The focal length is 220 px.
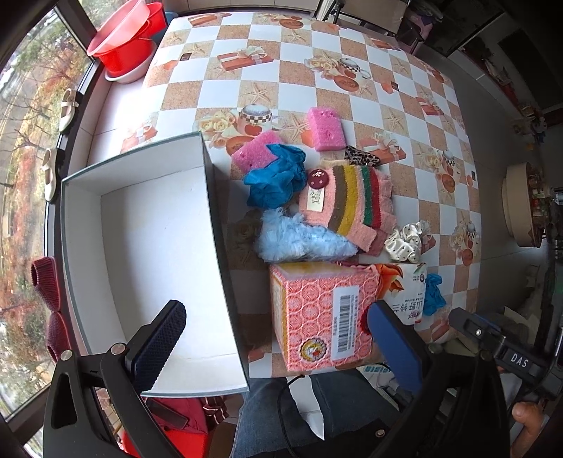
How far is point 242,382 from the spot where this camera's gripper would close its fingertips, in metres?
0.153

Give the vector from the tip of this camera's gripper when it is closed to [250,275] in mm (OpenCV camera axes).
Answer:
(-35, 13, 161)

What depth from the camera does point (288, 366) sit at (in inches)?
5.89

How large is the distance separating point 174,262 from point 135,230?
79 millimetres

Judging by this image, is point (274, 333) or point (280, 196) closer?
point (280, 196)

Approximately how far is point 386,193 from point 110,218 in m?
0.414

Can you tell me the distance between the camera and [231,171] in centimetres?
29.0

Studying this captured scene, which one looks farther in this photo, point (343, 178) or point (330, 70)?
point (330, 70)

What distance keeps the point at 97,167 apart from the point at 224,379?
11.64 inches

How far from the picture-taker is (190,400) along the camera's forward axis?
0.486 metres

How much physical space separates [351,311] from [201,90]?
0.375 m

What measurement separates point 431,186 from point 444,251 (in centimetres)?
13.3

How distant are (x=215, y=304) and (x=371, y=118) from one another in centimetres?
40.3

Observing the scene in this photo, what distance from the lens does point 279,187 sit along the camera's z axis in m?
0.230

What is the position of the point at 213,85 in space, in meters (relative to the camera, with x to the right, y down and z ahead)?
(-0.105, -0.258, 0.283)

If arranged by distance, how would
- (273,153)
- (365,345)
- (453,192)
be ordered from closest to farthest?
(365,345)
(273,153)
(453,192)

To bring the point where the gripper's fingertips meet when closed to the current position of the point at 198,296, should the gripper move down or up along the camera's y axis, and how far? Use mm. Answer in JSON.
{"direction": "down", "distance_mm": 42}

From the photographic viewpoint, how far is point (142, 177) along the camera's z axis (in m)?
0.252

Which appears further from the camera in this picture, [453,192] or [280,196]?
[453,192]

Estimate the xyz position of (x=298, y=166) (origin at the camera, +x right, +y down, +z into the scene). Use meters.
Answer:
(0.027, -0.092, 0.257)

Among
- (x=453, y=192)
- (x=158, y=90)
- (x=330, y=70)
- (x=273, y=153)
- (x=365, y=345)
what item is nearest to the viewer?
(x=365, y=345)

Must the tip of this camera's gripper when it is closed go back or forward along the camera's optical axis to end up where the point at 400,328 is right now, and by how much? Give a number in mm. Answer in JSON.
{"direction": "back", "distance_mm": 55}

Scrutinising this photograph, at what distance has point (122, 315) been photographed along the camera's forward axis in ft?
0.851

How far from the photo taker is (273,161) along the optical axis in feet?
0.875

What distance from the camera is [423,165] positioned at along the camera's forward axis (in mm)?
334

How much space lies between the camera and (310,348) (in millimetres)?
150

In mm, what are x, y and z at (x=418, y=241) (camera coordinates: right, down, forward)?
(211, 1, 272)
